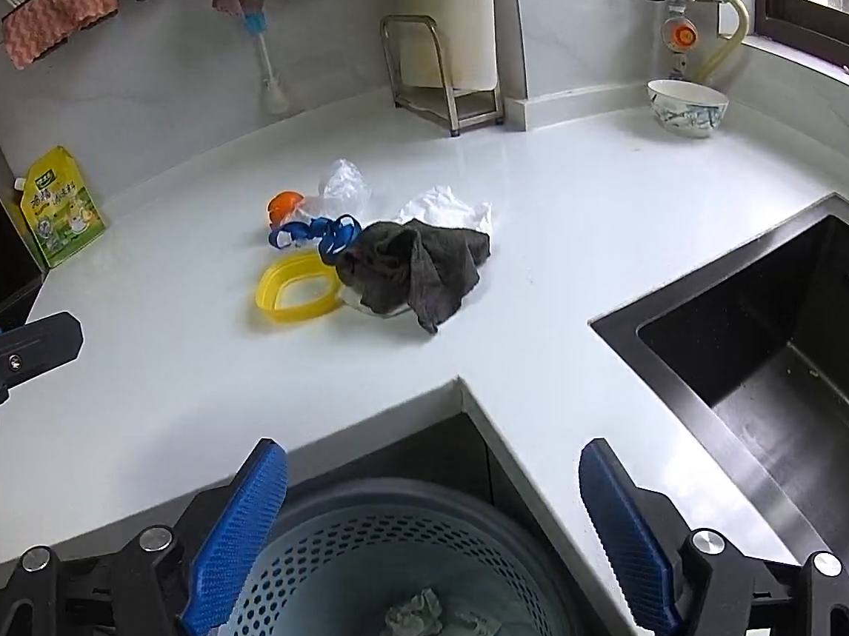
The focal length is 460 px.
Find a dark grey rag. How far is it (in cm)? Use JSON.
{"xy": [420, 266], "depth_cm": 29.9}
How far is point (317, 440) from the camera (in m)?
0.264
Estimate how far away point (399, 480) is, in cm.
30.6
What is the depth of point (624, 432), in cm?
23.4
